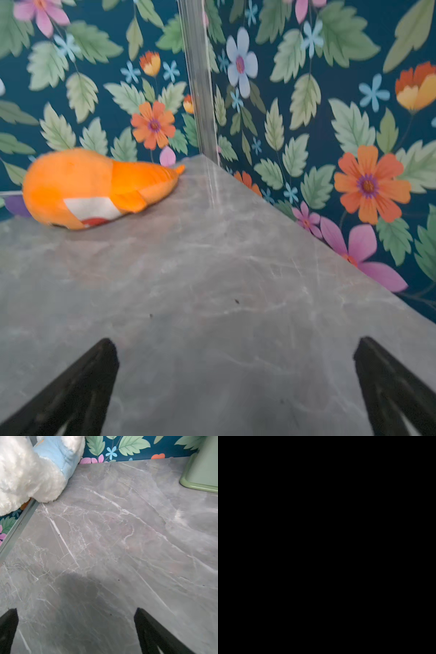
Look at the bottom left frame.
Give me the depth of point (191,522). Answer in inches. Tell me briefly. The z-distance from the camera to point (191,522) is 9.3 inches.
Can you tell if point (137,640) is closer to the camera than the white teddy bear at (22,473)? Yes
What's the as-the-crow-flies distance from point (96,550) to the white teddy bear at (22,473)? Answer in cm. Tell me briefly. The distance from point (96,550) to the white teddy bear at (22,473) is 18.0 centimeters.
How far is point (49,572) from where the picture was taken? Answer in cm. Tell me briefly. The estimated depth of point (49,572) from the camera is 18.5 centimeters.
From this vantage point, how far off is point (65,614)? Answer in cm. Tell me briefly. Point (65,614) sits 15.4 centimeters from the camera.
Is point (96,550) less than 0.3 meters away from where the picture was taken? Yes
